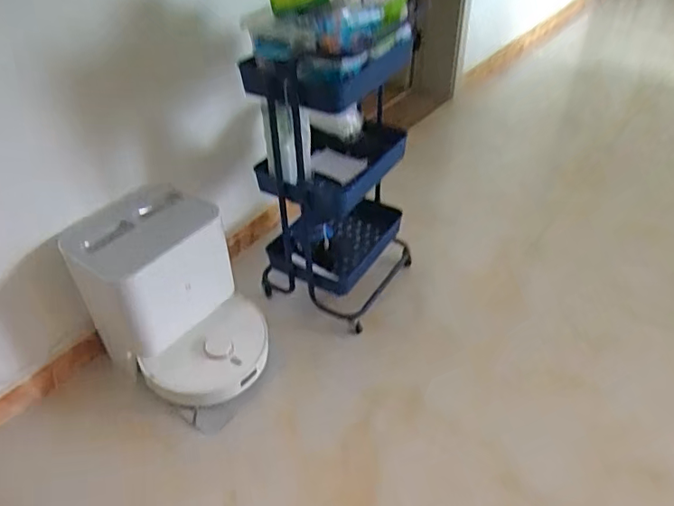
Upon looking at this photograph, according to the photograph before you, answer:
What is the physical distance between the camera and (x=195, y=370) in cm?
138.8

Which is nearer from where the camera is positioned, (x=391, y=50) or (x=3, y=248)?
(x=391, y=50)

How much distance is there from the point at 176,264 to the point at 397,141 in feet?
2.126

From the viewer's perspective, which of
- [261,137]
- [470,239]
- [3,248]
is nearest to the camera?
[261,137]

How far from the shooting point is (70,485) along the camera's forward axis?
1287mm

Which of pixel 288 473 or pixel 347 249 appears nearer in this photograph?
pixel 288 473

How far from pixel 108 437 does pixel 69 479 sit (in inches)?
4.74

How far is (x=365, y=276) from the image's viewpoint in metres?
1.581

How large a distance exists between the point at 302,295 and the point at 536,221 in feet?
3.077

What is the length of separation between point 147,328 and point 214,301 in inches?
8.77

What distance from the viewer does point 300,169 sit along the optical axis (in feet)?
4.572

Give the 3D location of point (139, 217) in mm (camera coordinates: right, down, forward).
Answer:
(-480, -87, 1323)

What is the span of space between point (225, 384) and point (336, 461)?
1.111 feet

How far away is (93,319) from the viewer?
157.1 centimetres

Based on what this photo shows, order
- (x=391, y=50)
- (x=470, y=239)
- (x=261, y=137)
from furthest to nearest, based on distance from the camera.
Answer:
(x=470, y=239)
(x=261, y=137)
(x=391, y=50)

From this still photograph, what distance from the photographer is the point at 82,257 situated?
4.098 feet

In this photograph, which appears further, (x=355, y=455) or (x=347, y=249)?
(x=347, y=249)

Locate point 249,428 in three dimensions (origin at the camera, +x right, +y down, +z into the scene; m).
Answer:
(-0.225, 0.454, 1.405)

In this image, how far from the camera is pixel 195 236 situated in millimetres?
1331

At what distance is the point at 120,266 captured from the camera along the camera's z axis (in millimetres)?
1234

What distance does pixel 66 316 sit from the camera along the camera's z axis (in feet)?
5.144

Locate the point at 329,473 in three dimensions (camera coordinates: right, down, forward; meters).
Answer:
(-0.019, 0.543, 1.337)

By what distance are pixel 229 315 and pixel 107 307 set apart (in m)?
0.359
